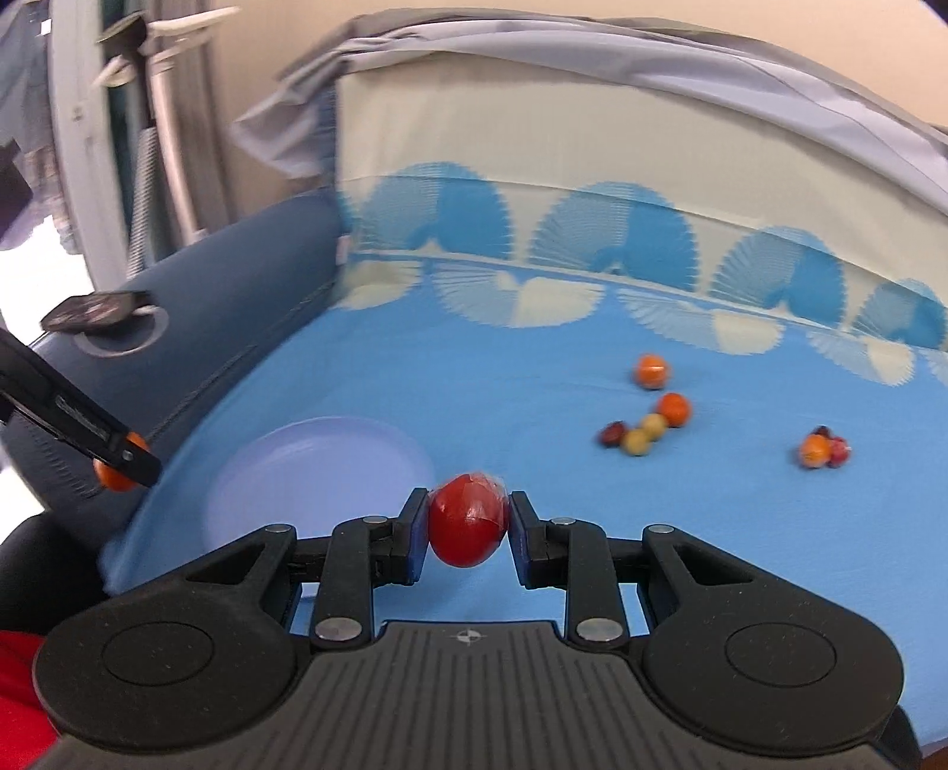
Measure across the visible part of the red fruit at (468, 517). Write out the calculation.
Real span ≈ 2.8 cm
Edges: (468, 474), (468, 567)
Apparent span = 567 - 474 = 93 px
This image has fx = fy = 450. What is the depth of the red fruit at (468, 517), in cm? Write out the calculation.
Depth = focal length × real span / apparent span = 450 × 2.8 / 93 = 13.5 cm
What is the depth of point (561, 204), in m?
0.632
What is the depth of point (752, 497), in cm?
34.4
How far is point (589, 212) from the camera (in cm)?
62.6
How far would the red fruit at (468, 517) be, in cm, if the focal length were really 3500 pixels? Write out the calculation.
Depth = focal length × real span / apparent span = 3500 × 2.8 / 93 = 105.4 cm
